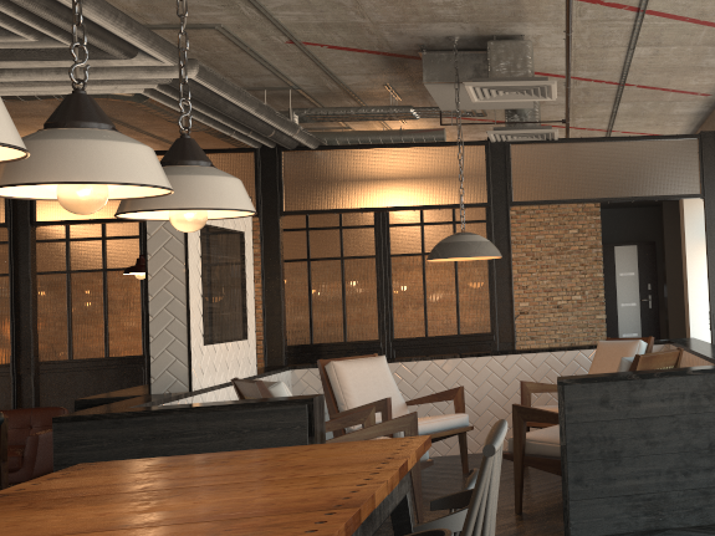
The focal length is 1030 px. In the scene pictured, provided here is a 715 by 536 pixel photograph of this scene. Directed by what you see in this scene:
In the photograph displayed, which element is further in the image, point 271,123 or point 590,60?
point 271,123

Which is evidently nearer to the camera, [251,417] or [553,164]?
[251,417]

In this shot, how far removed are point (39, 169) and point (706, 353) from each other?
4891mm

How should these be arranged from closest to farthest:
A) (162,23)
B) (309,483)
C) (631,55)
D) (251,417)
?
(309,483)
(251,417)
(162,23)
(631,55)

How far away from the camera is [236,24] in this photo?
7268 millimetres

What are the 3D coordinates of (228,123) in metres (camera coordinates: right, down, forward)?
(-0.91, -1.10, 8.79)

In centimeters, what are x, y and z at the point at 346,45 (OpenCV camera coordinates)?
(-7, -156, 775)

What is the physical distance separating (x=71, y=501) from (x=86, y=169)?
1.10 metres

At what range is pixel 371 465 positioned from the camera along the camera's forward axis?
10.9 feet

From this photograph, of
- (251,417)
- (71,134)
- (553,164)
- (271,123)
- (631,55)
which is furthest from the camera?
(553,164)

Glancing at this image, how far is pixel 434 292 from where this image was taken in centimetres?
1085

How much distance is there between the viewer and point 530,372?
8.86m

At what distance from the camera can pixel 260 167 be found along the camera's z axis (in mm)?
10086

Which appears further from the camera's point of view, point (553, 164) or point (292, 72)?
point (553, 164)

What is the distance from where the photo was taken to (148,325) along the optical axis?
7.04 meters

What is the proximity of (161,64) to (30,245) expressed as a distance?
4133 mm

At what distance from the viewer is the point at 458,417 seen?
7854 mm

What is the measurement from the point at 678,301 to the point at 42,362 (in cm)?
843

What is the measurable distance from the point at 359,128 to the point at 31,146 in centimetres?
886

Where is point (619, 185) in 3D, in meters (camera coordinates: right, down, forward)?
(2.31, -0.76, 9.51)

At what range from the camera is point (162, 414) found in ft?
19.0

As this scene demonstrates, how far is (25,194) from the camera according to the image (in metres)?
2.84

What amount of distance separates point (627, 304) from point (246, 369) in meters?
9.76
